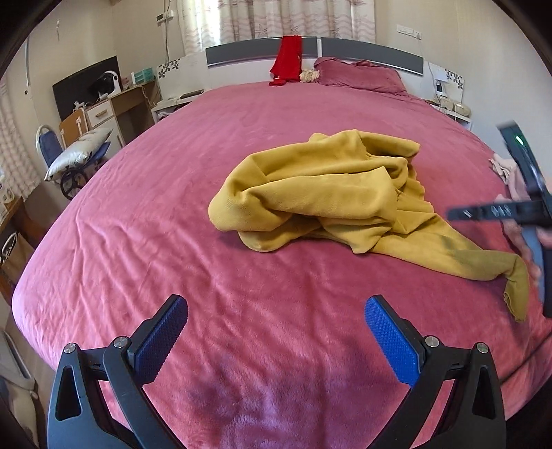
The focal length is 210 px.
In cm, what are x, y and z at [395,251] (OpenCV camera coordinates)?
(14.2, 1.9, 22.5)

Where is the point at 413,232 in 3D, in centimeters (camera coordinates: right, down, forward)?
(18.3, -0.3, 24.2)

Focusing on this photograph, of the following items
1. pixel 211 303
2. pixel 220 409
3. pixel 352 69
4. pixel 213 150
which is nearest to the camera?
pixel 220 409

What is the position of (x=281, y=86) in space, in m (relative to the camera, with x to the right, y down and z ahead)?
(0.033, -0.949, 1.126)

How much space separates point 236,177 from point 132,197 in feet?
0.931

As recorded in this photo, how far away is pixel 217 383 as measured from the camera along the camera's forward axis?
0.498 feet

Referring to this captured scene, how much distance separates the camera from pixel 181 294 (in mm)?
213

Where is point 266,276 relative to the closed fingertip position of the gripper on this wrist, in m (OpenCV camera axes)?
(-0.010, 0.009, 0.093)

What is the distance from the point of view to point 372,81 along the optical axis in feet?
3.734

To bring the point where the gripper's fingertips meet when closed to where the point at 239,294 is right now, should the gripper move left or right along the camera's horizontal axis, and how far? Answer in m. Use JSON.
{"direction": "left", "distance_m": 0.038}

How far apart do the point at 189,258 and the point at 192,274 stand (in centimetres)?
2.5

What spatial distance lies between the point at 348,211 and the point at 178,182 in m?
0.315

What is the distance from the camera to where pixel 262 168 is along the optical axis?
0.799ft

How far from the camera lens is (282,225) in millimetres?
247

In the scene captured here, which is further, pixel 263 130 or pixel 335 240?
pixel 263 130

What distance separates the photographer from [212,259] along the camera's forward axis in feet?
0.800

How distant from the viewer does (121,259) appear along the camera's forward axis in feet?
0.830

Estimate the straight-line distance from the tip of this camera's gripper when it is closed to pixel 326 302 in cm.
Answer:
9.0

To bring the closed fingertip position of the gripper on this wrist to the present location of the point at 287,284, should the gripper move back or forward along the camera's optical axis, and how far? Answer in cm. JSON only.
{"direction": "forward", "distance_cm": 8.6}

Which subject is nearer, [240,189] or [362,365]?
[362,365]

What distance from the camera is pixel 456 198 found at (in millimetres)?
290

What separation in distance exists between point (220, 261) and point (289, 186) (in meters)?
0.116

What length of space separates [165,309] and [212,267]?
0.155 meters

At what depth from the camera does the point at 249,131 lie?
50.8 cm

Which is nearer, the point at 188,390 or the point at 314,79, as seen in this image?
the point at 188,390

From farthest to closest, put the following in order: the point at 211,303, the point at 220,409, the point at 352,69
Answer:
1. the point at 352,69
2. the point at 211,303
3. the point at 220,409

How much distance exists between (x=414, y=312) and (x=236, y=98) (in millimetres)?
1103
